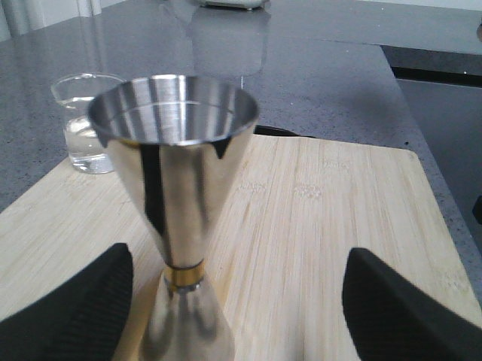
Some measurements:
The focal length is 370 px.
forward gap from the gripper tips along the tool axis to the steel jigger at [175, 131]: 19 millimeters
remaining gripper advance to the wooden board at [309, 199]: 139 millimeters
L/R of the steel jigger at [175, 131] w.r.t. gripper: Left
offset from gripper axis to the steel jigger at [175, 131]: Left 21 millimeters, up 40 millimeters
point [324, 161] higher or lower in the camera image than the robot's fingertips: Higher
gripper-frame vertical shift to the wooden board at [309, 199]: Down 43 millimeters
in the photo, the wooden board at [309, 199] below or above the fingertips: Above
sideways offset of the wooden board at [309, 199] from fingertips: Right 50 millimeters
